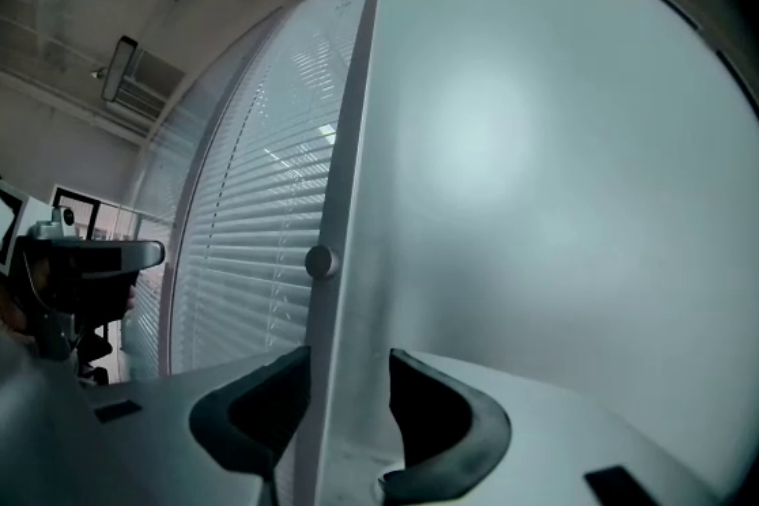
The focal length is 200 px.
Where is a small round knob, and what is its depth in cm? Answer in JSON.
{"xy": [318, 261], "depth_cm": 18.8}
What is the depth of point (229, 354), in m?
0.266
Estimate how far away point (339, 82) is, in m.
0.276
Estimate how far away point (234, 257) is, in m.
0.300
